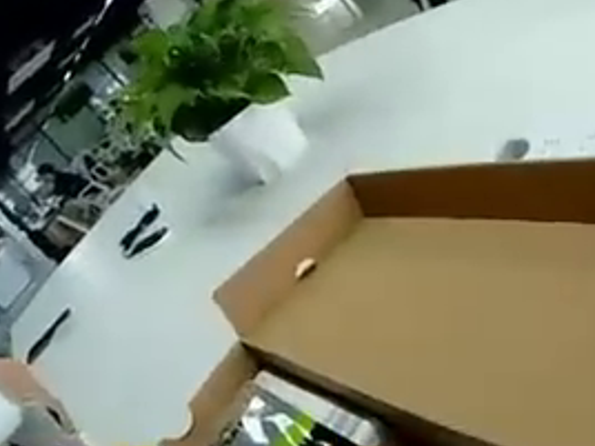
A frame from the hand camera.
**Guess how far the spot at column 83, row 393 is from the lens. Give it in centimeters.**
63.4 centimeters

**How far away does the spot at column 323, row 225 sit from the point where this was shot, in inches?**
14.8 inches

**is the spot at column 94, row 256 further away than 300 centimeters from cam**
no

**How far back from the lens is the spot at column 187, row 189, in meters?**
1.121 meters

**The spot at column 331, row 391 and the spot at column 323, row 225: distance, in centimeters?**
15.3 centimeters

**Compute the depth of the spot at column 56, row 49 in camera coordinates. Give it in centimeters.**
453.3 centimeters

